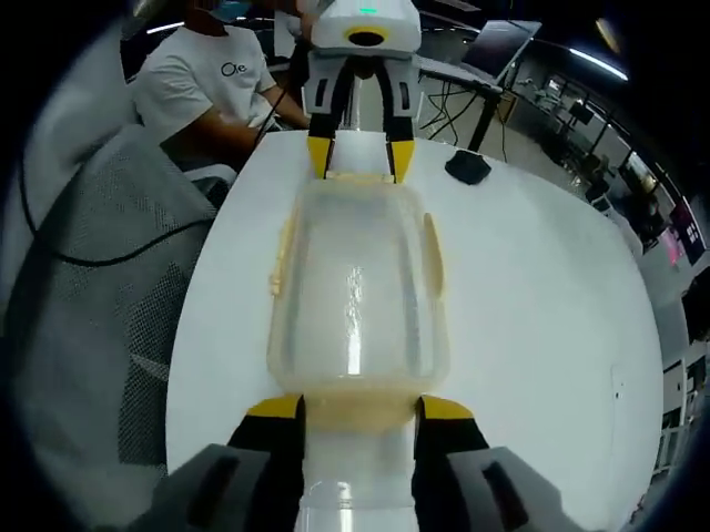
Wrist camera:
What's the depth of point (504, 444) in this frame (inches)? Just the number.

5.6

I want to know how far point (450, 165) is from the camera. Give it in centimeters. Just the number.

31.0

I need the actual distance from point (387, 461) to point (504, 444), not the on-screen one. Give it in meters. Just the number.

0.112

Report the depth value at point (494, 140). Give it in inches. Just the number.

84.4

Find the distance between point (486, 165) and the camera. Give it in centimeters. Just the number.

30.8

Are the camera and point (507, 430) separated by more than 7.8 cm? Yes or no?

yes

